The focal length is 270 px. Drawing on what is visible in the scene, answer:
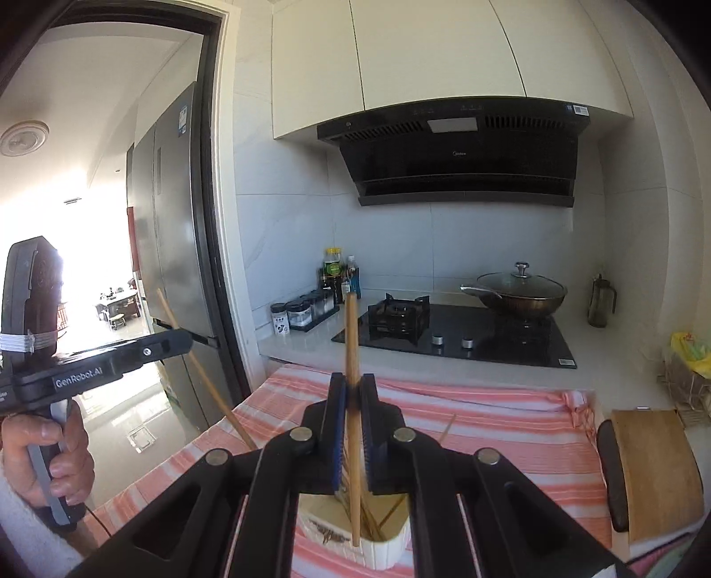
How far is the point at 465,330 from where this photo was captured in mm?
829

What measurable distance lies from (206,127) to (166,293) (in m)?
0.801

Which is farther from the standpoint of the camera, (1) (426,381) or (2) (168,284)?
(2) (168,284)

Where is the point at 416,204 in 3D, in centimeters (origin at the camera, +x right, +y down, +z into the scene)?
(27.7, -43.4, 107.6)

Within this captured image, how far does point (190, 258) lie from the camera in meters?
0.884

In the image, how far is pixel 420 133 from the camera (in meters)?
0.775

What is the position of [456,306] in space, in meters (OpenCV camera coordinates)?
(0.425, -0.003, 1.049)

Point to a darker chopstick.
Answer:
(352,338)

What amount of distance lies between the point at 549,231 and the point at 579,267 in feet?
0.648

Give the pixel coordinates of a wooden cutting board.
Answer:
(658, 467)

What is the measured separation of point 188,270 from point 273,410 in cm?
65.1

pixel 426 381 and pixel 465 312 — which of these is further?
pixel 465 312

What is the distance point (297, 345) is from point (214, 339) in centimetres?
35.7

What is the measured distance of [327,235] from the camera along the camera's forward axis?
1256 millimetres

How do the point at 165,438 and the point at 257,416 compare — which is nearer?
the point at 257,416

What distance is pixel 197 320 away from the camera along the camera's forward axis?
983 mm

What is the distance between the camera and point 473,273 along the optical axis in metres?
1.053

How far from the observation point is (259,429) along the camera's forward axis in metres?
0.560

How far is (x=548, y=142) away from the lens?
0.588 m
